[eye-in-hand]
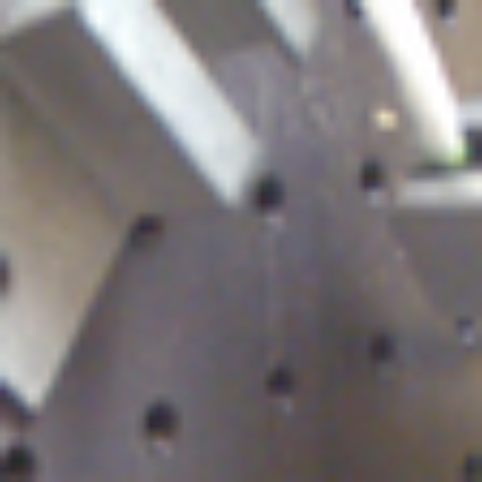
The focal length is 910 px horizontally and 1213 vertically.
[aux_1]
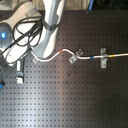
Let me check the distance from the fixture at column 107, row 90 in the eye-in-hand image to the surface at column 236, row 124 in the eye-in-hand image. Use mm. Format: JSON {"estimate_mm": 17}
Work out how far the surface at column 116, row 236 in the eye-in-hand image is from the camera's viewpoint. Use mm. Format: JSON {"estimate_mm": 133}
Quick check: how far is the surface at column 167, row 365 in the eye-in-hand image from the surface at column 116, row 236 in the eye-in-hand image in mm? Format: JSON {"estimate_mm": 20}
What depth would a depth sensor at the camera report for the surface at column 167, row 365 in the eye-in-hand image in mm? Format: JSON {"estimate_mm": 144}
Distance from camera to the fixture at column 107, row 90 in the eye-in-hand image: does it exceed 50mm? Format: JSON {"estimate": true}
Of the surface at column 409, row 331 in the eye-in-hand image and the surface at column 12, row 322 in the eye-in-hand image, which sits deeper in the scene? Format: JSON {"estimate": "surface at column 409, row 331 in the eye-in-hand image"}
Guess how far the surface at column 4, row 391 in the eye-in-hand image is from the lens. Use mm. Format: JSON {"estimate_mm": 128}
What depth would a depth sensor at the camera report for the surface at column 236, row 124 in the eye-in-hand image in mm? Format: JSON {"estimate_mm": 117}
